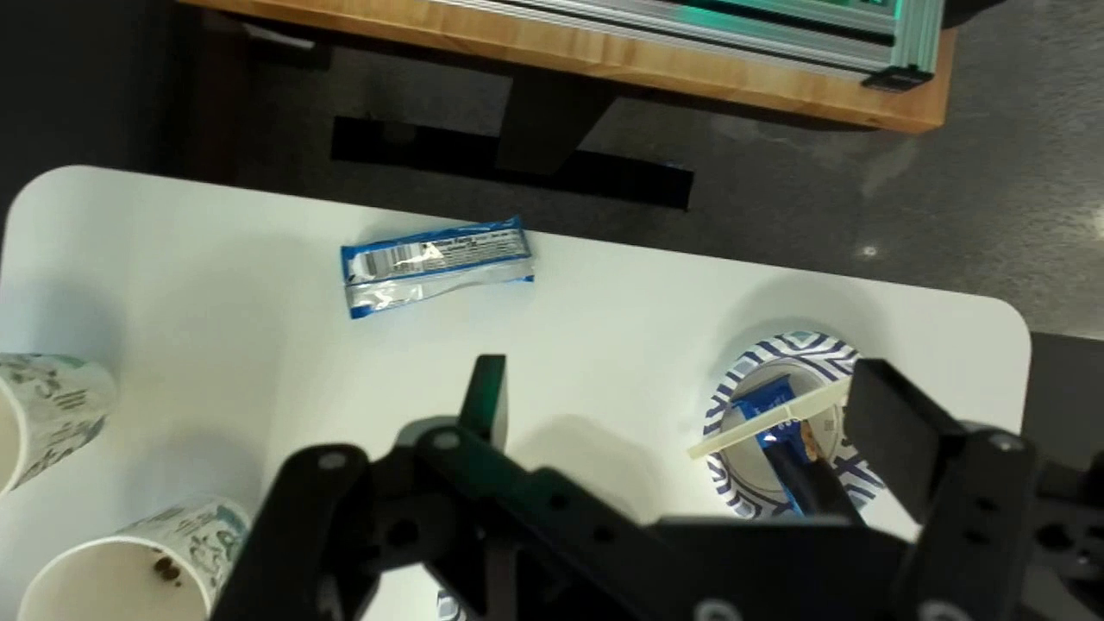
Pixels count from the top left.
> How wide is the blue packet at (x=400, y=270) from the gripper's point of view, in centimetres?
Around 4.3 centimetres, I'd say.
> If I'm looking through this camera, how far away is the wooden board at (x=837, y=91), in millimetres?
506 millimetres.
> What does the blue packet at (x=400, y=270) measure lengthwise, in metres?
My estimate is 0.125 metres.
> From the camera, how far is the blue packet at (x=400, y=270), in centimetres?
The camera is 41.3 centimetres from the blue packet at (x=400, y=270).
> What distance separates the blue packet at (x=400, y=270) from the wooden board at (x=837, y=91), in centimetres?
My estimate is 37.1 centimetres.
